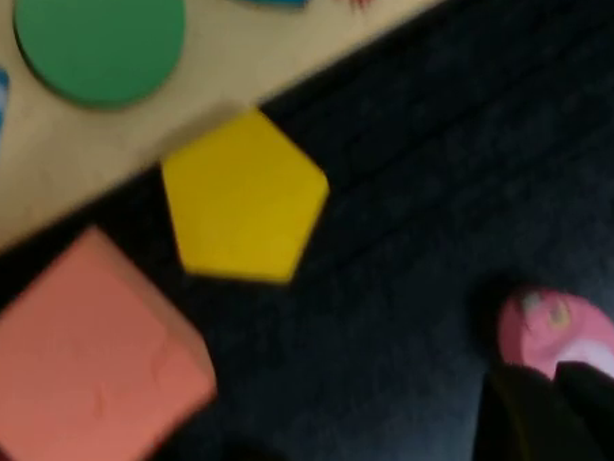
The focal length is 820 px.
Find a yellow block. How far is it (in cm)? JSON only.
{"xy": [246, 195], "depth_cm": 17.3}
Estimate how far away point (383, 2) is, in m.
0.180
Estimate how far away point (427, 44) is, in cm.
18.5
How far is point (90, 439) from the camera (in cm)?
15.4
